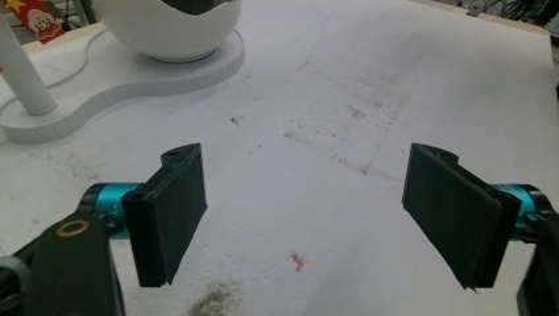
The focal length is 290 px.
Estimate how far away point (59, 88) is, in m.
0.250
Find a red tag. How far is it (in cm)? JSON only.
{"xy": [52, 29], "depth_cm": 19.7}
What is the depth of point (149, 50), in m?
0.264
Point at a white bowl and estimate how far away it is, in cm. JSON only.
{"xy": [176, 36], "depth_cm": 25.0}
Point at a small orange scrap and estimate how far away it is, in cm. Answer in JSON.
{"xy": [299, 260], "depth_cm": 16.9}
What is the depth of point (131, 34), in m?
0.248
